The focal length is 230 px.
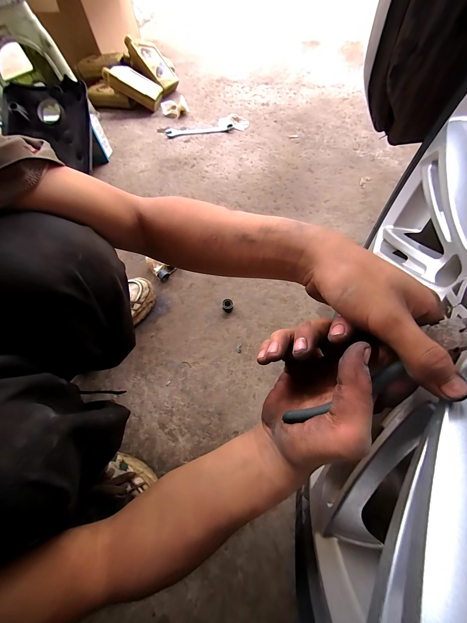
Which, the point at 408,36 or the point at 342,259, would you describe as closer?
the point at 342,259

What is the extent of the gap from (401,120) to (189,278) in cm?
53.1

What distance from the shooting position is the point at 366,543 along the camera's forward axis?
0.194m

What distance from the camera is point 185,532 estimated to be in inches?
7.70

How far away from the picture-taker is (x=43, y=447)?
0.147 meters

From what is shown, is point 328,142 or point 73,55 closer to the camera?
point 328,142

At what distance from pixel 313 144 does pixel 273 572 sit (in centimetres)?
123.5

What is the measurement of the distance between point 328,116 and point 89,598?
1370 millimetres

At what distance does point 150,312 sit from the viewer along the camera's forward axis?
0.627m

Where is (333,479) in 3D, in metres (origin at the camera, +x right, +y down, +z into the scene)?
(0.100, 0.169, 0.232)

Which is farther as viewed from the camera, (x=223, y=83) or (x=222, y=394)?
(x=223, y=83)

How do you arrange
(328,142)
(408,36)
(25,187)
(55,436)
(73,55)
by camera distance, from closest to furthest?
1. (55,436)
2. (25,187)
3. (408,36)
4. (328,142)
5. (73,55)

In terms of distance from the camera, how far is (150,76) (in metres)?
1.001

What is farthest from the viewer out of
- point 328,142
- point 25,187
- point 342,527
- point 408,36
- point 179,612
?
point 328,142

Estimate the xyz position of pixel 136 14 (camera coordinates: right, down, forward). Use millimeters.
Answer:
(-610, -1872, 1453)

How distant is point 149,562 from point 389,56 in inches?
24.02

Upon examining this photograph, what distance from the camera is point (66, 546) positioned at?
197 mm

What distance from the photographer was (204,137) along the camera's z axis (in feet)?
3.060

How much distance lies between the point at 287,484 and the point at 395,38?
0.498 m

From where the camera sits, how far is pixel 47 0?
0.880 meters

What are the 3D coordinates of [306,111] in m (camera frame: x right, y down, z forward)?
(0.307, -0.844, 0.975)

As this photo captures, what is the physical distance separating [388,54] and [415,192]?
0.565 ft

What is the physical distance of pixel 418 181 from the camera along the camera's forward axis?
319mm
